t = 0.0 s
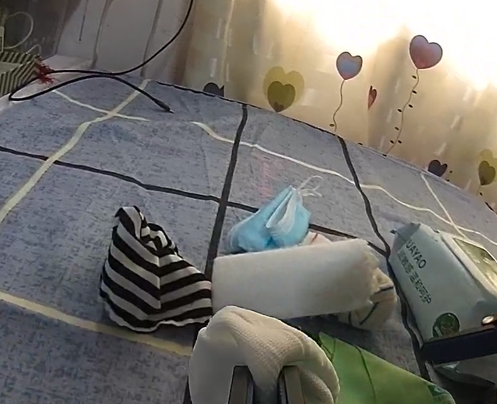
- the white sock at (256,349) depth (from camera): 11 cm
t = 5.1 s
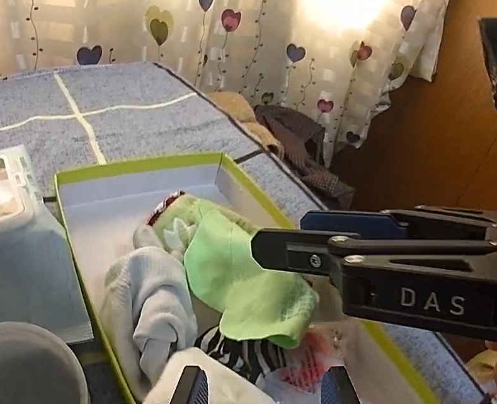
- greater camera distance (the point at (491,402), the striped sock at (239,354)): the point at (491,402)
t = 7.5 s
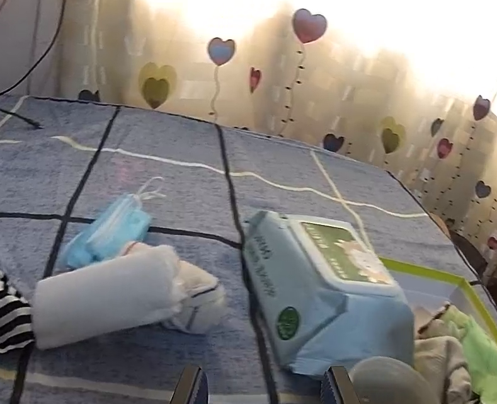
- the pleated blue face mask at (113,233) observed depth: 27 cm
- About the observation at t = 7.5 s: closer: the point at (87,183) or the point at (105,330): the point at (105,330)
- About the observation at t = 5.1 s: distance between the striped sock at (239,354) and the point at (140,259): 7 cm
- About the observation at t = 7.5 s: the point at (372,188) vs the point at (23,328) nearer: the point at (23,328)
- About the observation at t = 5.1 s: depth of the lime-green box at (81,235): 27 cm
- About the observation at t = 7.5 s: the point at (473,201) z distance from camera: 93 cm
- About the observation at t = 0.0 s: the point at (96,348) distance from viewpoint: 18 cm
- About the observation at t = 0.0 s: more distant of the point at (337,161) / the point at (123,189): the point at (337,161)
